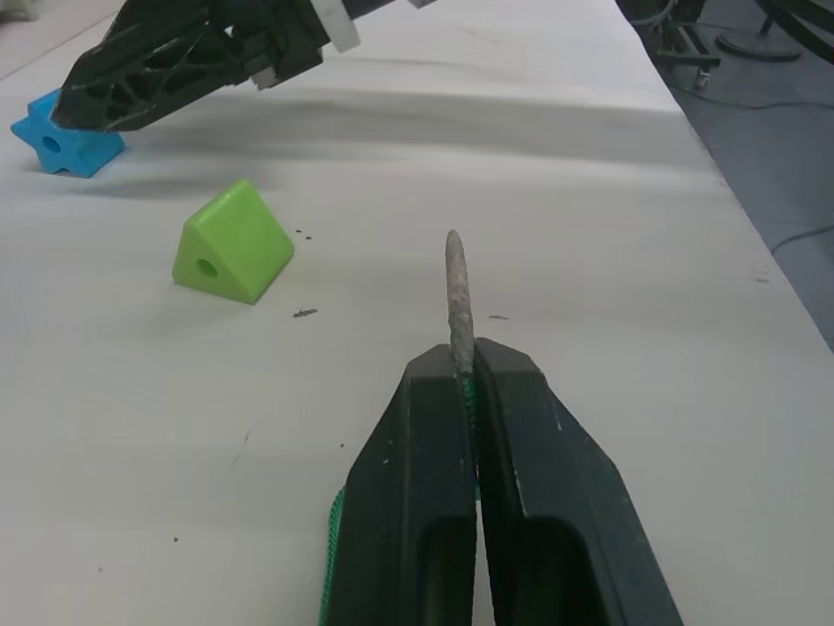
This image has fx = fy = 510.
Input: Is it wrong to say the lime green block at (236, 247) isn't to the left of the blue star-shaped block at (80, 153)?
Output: no
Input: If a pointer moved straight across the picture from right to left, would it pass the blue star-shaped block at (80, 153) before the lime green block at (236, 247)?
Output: no
